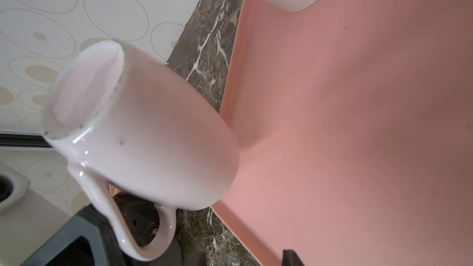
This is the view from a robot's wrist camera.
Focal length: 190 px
<question>Suppose the picture is drawn on a screen starting at its bottom row. Which shows up first, the handle or the mug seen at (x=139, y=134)?
(1) the handle
(2) the mug</question>
<answer>(1)</answer>
<question>Suppose the picture is rotated 180 degrees. Which side of the gripper would the handle then be on, right or left?
(1) right
(2) left</question>
<answer>(1)</answer>
<question>Choose true or false: in the wrist camera view, the gripper is to the right of the handle.
(1) false
(2) true</question>
<answer>(2)</answer>
